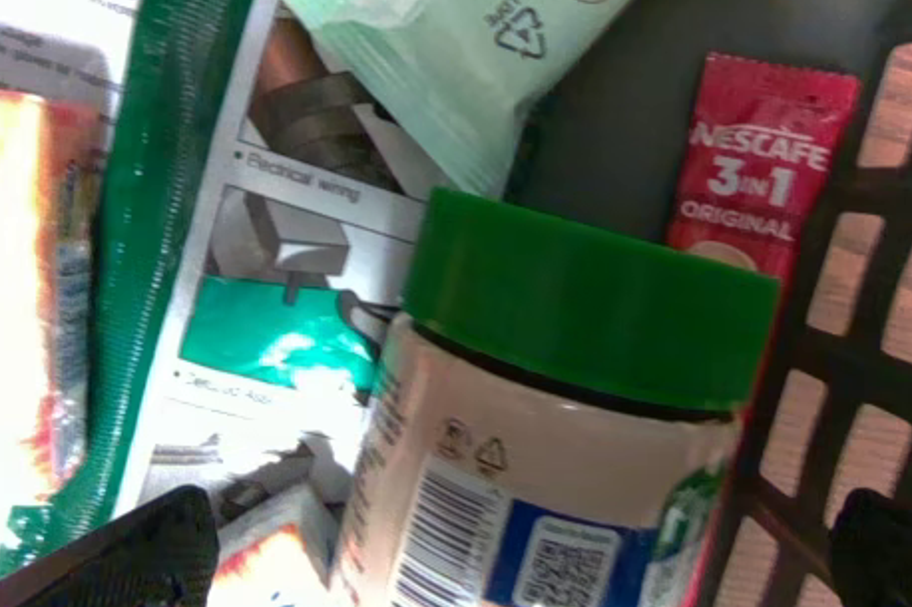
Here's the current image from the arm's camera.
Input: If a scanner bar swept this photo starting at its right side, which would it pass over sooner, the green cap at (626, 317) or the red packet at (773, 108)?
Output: the red packet
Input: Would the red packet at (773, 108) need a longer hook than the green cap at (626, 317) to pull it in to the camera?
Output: yes
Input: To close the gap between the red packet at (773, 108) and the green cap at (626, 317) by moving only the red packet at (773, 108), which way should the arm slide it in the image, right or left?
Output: left
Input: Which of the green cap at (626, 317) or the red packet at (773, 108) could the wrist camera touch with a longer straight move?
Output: the red packet
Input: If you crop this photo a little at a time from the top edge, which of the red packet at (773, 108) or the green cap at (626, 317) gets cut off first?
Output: the red packet
